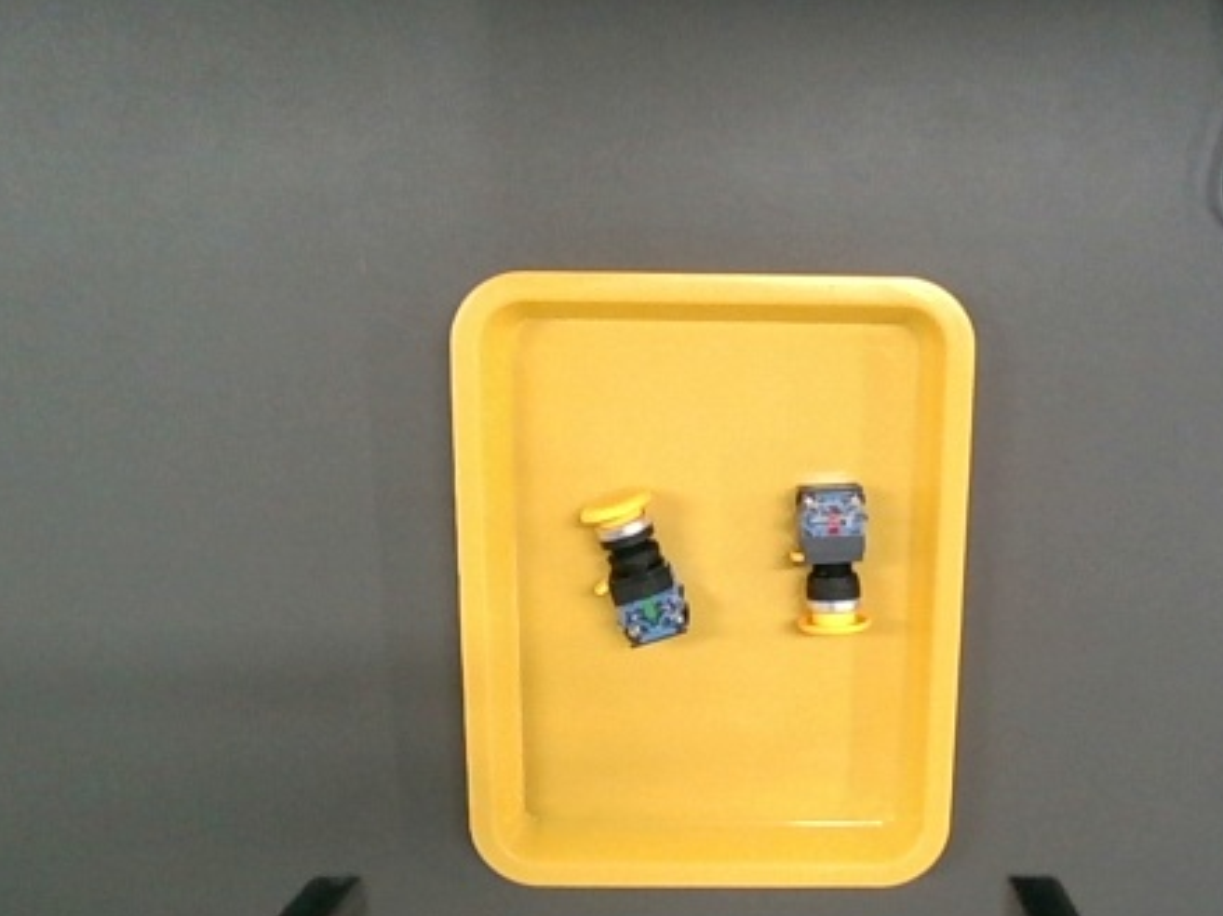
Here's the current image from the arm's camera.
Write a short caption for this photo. Two push-button switches lie in a yellow tray on a grey surface.
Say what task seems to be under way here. A gripper seems to be positioned to pick up or place push-button switches in a tray.
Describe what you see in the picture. A yellow rectangular tray with rounded corners sits on a dark grey surface, holding two switch-like parts with yellow mushroom-shaped caps, black collars and blue-and-black bases, while dark gripper tips show at the bottom edge.
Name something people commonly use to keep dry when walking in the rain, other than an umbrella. A raincoat
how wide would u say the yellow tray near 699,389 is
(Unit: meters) 0.267 m
